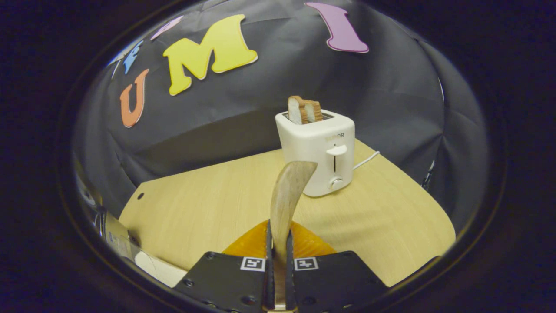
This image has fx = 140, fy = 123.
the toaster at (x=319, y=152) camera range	22.9 cm
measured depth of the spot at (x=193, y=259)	19.4 cm
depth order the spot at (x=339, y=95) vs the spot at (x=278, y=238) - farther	the spot at (x=339, y=95)
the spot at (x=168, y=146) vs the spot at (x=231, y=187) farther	the spot at (x=168, y=146)
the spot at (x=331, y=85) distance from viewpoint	34.3 cm
